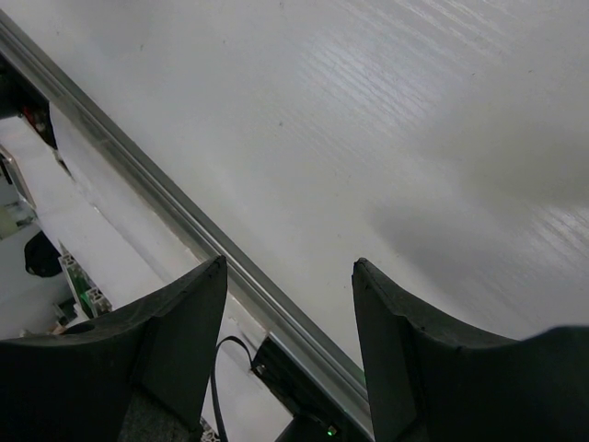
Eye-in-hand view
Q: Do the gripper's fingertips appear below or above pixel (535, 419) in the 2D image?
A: above
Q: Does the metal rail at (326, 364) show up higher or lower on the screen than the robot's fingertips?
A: lower
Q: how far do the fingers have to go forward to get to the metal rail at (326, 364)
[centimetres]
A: approximately 2.3 cm
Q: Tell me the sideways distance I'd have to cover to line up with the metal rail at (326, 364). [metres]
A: 0.026 m right
